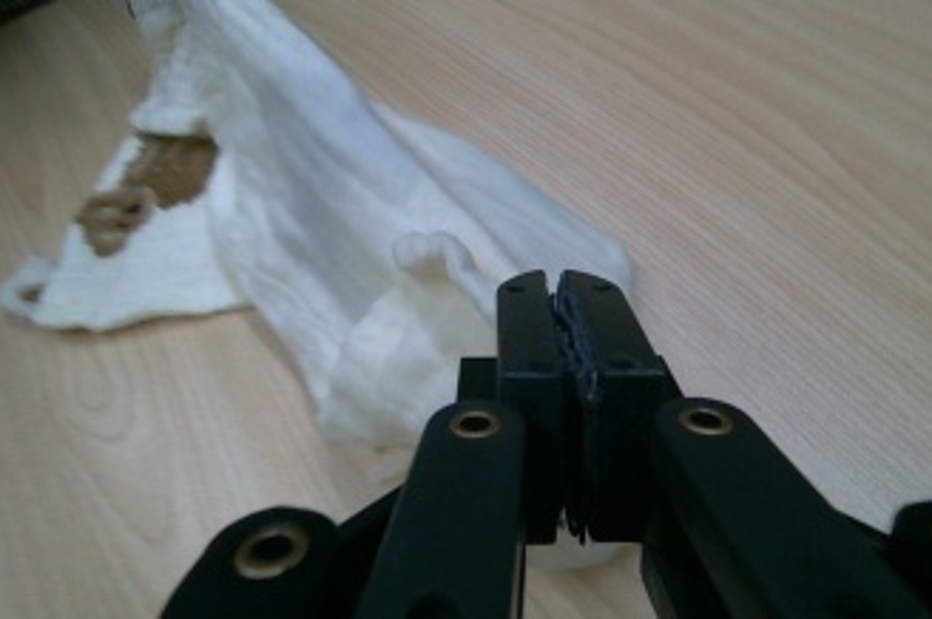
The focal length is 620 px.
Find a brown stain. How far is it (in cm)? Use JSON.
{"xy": [166, 177], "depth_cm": 23.9}
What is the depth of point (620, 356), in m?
0.081
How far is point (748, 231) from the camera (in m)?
0.196
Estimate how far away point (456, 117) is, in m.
0.243
